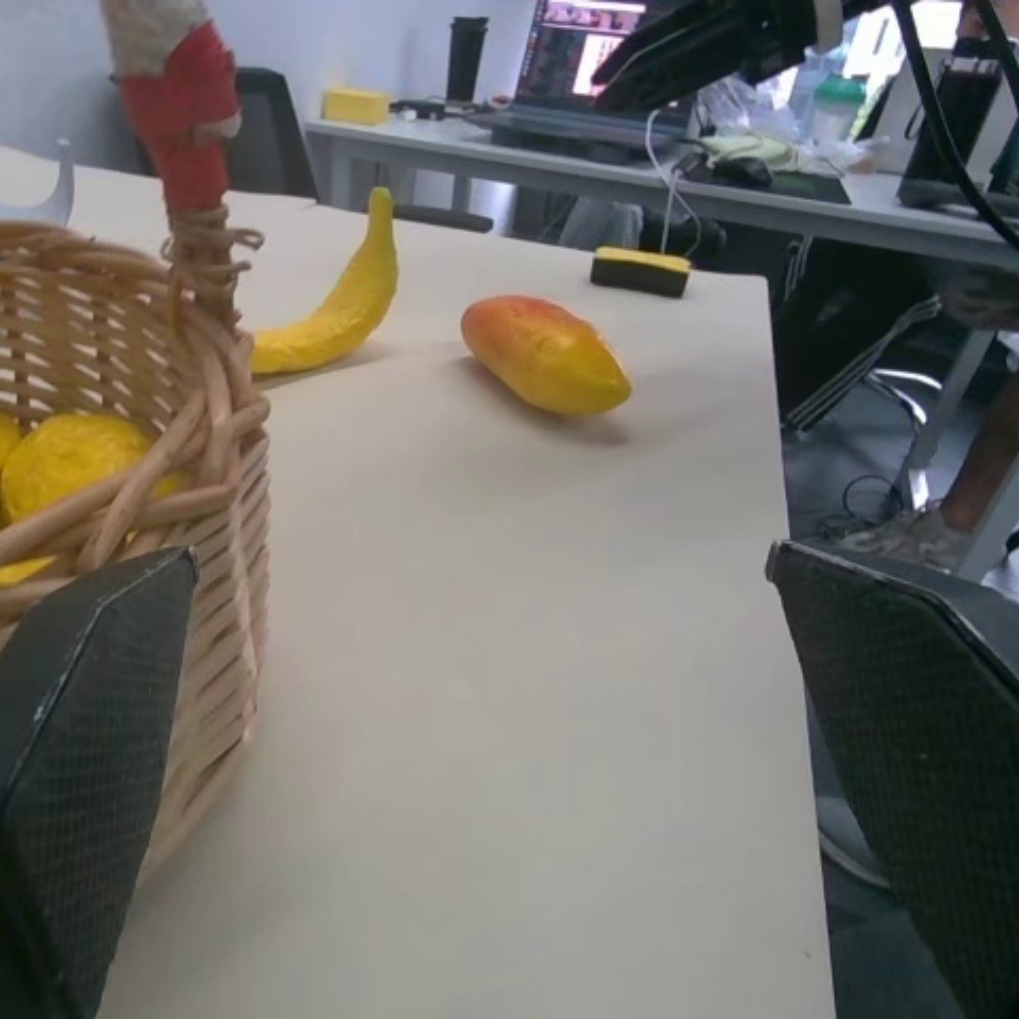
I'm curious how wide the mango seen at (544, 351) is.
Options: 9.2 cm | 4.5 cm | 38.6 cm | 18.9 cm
4.5 cm
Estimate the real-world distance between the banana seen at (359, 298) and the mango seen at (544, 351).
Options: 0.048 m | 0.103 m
0.103 m
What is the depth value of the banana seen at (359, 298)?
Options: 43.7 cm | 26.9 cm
43.7 cm
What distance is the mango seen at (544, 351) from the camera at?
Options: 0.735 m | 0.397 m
0.397 m
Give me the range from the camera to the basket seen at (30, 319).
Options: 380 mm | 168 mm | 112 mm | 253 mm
253 mm
